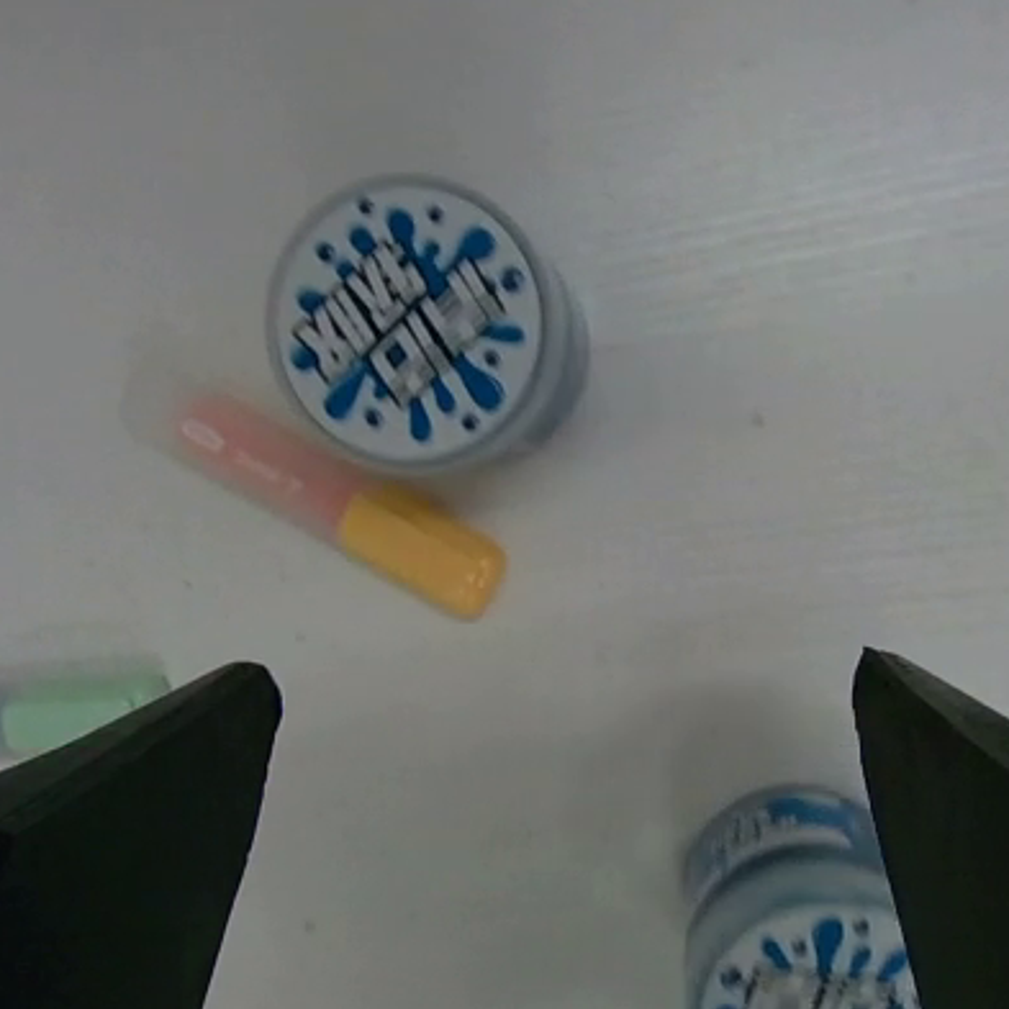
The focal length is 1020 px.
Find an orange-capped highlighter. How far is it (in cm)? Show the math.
Location: (396, 530)
Endpoints: (132, 383), (496, 588)
Span in the image = √((496 − 132)² + (588 − 383)²) = 418 px
True span ≈ 12.5 cm
Distance from the camera = focal length × true span / span in the image = 1020 × 12.5 / 418 = 30.5 cm
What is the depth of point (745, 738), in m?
0.294
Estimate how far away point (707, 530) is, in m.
0.288
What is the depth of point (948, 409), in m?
0.278
